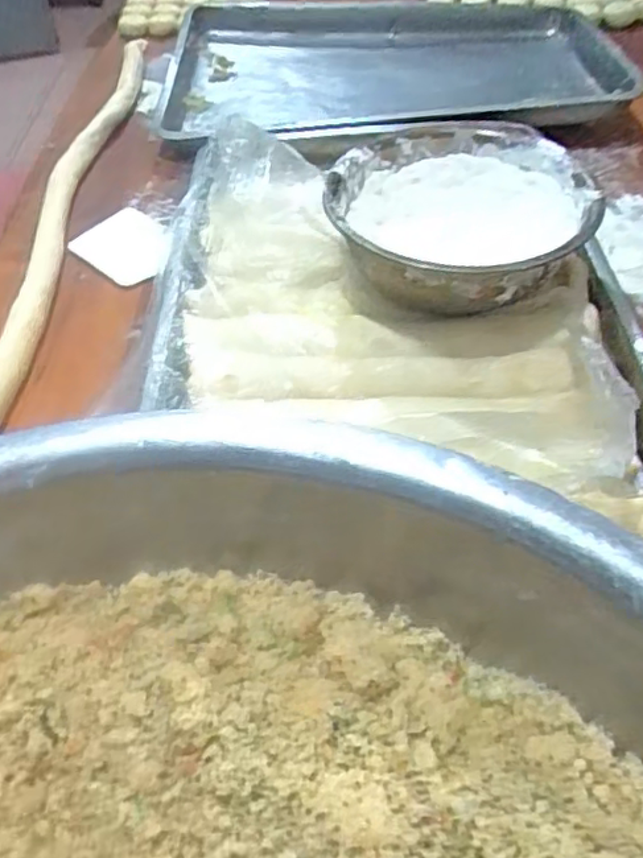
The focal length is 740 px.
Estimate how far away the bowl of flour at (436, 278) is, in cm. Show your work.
Endpoints: (323, 208), (605, 208)
True span ≈ 25.8 cm
Span in pixels = 605 - 323 = 282 px
Depth = focal length * true span / span in pixels = 740 * 25.8 / 282 = 67.7 cm
